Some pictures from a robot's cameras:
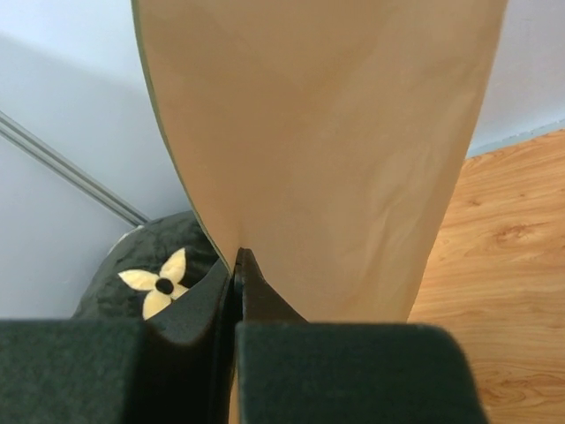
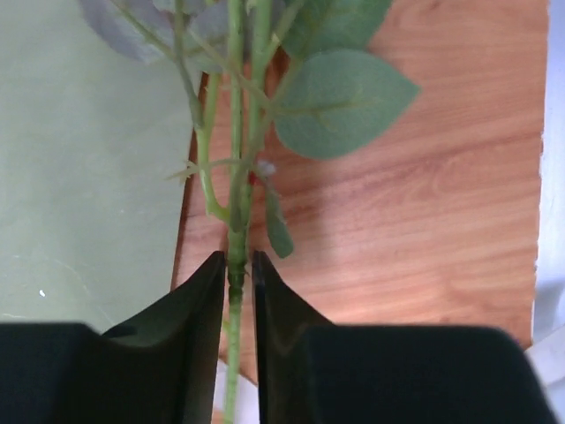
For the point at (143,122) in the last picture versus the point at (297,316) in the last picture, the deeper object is the point at (143,122) in the last picture.
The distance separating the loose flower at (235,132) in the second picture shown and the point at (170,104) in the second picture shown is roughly 0.024 m.
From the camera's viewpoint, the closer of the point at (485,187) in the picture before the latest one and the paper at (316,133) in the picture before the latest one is the paper at (316,133) in the picture before the latest one.
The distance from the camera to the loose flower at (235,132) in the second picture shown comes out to 0.129 m.
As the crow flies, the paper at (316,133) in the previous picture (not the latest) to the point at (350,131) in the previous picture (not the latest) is 0.021 m.
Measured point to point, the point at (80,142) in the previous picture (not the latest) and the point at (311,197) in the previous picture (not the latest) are 0.759 m apart.
